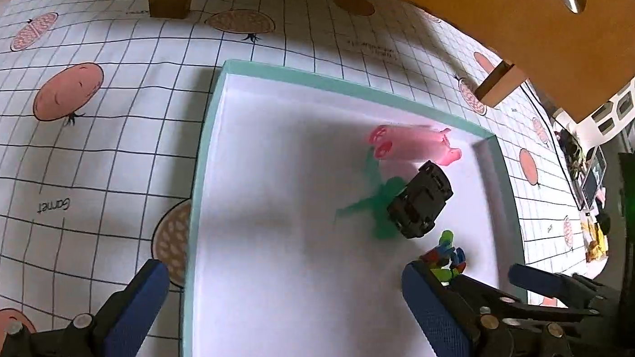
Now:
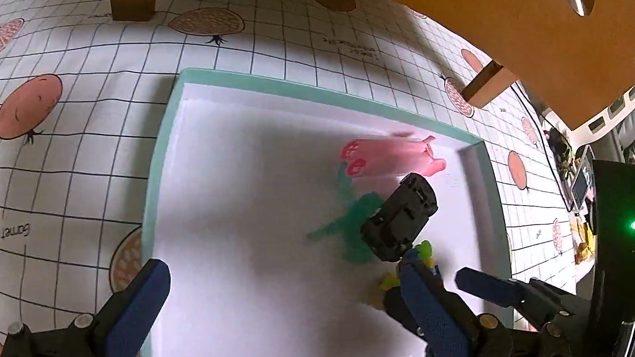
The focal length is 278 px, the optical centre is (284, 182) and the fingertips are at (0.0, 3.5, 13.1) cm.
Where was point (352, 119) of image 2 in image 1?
[377, 111]
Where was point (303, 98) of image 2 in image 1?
[333, 90]
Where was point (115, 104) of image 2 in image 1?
[157, 91]
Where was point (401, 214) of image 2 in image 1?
[423, 194]
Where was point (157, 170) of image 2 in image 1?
[204, 150]
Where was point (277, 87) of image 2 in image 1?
[310, 80]
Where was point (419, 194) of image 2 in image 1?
[436, 180]
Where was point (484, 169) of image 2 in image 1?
[497, 162]
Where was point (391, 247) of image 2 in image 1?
[416, 223]
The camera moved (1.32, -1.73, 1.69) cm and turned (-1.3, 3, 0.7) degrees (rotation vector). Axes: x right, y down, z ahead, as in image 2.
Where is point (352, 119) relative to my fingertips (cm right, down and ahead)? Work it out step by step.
In image 1: (377, 111)
Lens distortion: too large to triangulate
Depth ≈ 21.5 cm
Right of the camera ≈ 5.5 cm
Down from the camera ≈ -5.1 cm
From the fingertips = (right, down, depth) - fingertips = (5.5, -5.1, 21.5) - (0.0, 3.5, 13.1) = (5.5, -8.6, 8.4) cm
Between the fingers? no
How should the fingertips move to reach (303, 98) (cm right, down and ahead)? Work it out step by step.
In image 1: (333, 90)
Lens distortion: too large to triangulate
Depth ≈ 19.4 cm
Right of the camera ≈ 1.4 cm
Down from the camera ≈ -6.1 cm
From the fingertips = (right, down, depth) - fingertips = (1.4, -6.1, 19.4) - (0.0, 3.5, 13.1) = (1.4, -9.6, 6.3) cm
Between the fingers? no
